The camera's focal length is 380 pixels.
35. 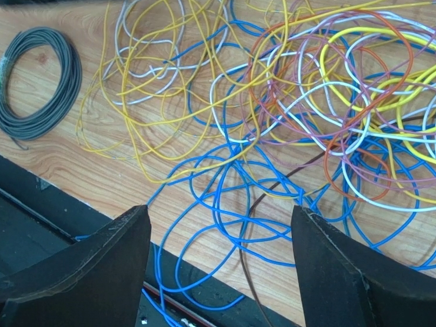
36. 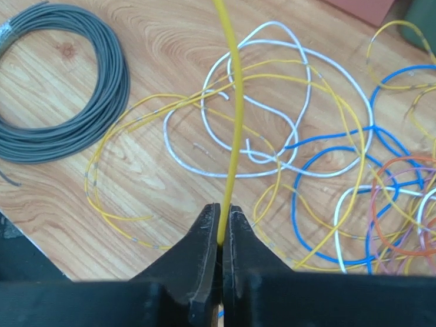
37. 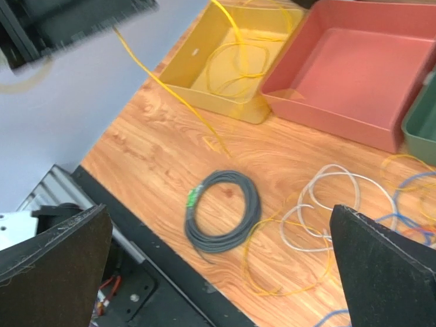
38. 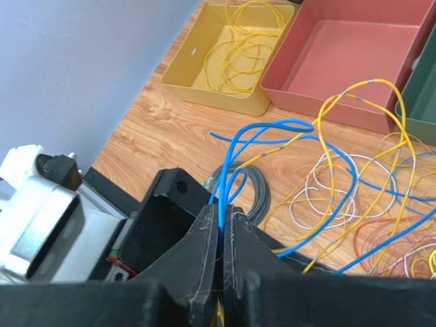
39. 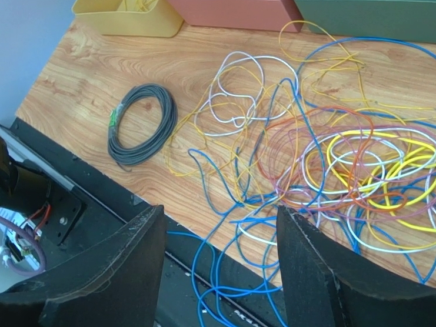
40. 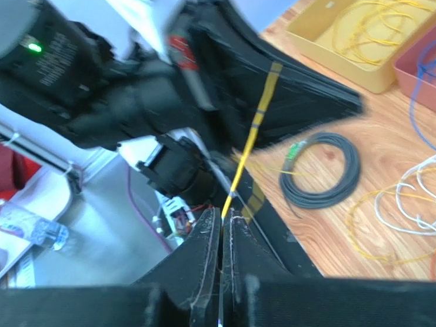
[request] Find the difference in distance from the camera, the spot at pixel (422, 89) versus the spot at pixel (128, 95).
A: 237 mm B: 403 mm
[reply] A: 237 mm
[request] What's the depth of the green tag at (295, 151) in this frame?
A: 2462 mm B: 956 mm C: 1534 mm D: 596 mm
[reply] D: 596 mm
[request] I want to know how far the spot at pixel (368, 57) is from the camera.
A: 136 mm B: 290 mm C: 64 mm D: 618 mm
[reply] D: 618 mm
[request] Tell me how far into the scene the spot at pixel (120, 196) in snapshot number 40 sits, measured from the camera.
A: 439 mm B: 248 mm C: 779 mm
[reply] C: 779 mm
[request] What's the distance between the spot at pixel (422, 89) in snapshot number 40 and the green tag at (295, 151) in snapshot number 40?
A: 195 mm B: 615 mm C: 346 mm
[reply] A: 195 mm
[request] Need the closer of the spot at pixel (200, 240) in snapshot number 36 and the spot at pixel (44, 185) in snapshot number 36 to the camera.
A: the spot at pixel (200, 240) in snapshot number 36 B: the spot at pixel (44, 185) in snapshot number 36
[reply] A: the spot at pixel (200, 240) in snapshot number 36
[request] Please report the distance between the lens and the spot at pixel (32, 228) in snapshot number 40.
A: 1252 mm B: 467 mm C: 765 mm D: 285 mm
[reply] C: 765 mm
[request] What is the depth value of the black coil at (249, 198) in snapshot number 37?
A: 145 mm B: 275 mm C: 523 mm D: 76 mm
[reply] C: 523 mm
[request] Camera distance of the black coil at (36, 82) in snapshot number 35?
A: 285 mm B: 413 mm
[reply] B: 413 mm
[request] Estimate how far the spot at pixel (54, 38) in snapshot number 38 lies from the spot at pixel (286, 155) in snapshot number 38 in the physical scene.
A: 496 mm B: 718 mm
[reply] A: 496 mm
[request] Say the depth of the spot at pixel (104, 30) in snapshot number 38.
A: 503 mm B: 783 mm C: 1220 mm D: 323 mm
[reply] B: 783 mm
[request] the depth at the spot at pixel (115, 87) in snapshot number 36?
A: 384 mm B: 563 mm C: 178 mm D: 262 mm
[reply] D: 262 mm
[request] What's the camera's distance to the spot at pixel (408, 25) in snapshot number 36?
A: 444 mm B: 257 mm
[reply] B: 257 mm
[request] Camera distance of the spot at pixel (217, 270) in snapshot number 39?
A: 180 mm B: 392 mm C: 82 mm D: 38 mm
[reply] B: 392 mm
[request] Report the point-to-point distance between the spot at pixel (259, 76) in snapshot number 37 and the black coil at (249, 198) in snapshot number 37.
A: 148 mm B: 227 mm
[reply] B: 227 mm
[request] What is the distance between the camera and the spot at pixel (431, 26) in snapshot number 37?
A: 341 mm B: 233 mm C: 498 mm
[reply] C: 498 mm
